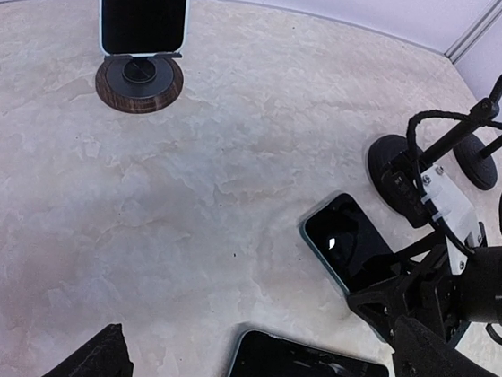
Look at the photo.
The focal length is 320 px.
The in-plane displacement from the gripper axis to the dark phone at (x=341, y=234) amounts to 7.9 cm right and 8.2 cm down.
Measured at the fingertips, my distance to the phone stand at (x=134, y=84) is 27.4 cm.
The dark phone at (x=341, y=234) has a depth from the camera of 29.1 cm.
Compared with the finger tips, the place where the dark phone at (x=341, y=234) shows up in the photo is higher.
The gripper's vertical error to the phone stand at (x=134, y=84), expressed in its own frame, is 5.1 cm up.
